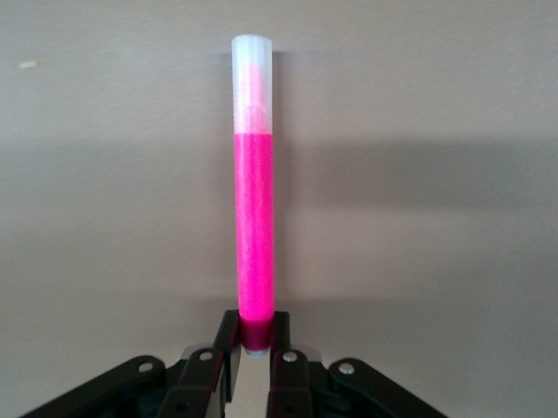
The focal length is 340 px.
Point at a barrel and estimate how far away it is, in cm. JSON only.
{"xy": [256, 244], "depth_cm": 13.4}
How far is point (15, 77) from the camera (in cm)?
15.2
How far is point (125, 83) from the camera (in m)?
0.15
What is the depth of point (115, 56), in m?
0.15
